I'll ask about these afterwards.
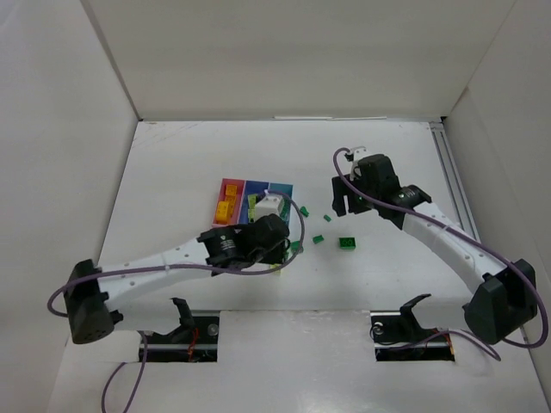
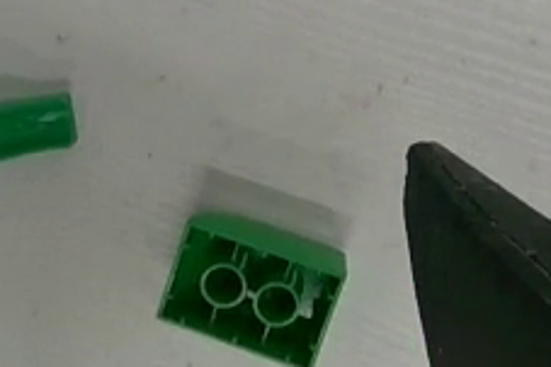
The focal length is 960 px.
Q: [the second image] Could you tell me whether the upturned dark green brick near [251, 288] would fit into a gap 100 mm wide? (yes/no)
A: yes
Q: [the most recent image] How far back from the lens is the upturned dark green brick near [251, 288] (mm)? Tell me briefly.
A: Maybe 277 mm.
